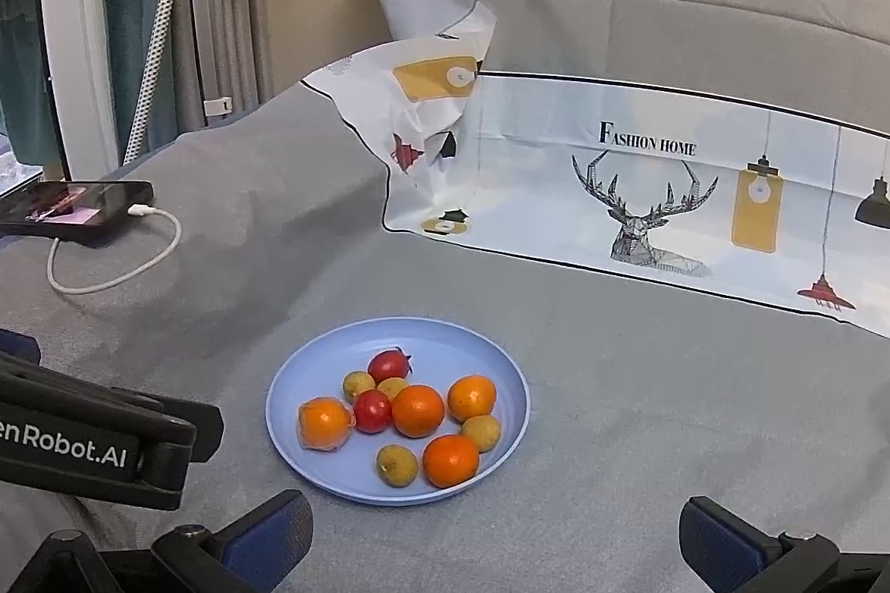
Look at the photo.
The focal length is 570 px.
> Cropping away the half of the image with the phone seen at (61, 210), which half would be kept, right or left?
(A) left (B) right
B
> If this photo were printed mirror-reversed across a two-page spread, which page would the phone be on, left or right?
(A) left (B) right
B
